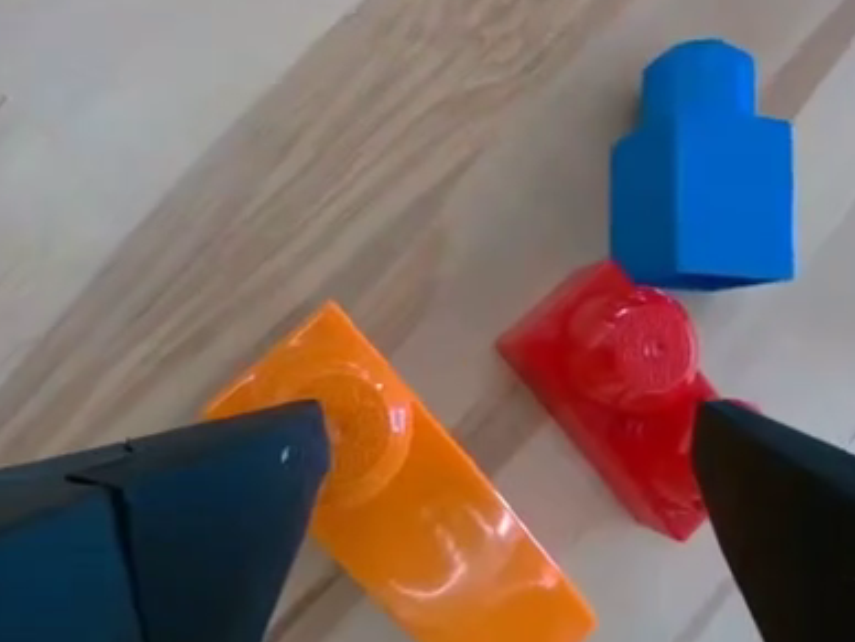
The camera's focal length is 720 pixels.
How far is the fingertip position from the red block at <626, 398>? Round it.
0.05 m
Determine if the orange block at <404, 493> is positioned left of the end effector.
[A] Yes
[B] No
A
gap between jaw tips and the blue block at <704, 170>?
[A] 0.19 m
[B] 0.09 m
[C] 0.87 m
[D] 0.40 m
B
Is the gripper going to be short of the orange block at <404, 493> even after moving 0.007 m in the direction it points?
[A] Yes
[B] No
A
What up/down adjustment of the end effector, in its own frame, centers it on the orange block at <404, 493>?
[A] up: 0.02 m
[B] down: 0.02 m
B
